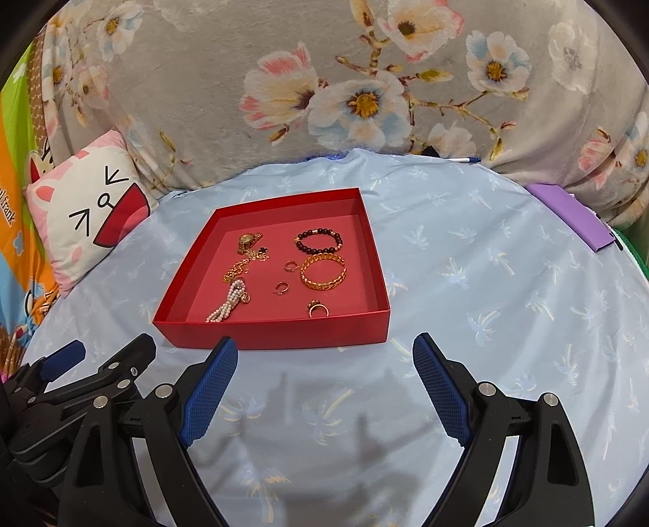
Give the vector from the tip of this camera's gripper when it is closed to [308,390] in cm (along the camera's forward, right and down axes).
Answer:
(7.7, -1.7, 6.8)

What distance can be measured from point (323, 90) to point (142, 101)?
44.2 cm

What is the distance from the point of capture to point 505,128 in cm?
40.2

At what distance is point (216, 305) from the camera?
29.5cm

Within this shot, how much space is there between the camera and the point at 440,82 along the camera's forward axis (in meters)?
0.363

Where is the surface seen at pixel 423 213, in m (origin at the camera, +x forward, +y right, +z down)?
(0.376, 0.157, -0.096)

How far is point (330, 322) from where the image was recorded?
0.210 m

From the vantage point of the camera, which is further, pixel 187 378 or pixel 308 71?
pixel 308 71

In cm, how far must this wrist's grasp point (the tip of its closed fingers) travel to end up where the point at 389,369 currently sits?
11.2

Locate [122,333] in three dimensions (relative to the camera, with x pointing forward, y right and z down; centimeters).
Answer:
(27.0, -29.7, 8.8)

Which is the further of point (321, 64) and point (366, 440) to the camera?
point (321, 64)

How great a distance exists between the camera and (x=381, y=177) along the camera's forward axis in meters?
0.442

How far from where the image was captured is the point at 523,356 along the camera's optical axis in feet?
0.610

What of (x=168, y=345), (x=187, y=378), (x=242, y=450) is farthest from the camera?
(x=168, y=345)

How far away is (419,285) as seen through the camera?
27.9cm

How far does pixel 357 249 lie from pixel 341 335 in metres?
0.147

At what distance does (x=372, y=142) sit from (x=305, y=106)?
17.2 cm

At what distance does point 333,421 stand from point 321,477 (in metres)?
0.051

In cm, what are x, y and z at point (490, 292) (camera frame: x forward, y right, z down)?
(25.7, 19.8, 2.3)

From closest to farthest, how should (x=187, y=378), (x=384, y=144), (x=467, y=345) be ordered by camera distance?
(x=187, y=378) < (x=467, y=345) < (x=384, y=144)

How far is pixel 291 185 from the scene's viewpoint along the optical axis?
46.9cm

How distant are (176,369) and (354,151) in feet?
1.699

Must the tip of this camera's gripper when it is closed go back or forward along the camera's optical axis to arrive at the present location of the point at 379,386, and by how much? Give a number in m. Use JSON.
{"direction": "forward", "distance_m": 0.072}

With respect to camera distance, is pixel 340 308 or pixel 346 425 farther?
pixel 340 308

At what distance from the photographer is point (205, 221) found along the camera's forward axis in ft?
1.468

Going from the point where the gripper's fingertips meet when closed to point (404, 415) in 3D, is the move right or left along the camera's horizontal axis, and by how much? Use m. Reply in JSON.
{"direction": "right", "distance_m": 0.064}

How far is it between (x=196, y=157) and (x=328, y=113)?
0.341 meters
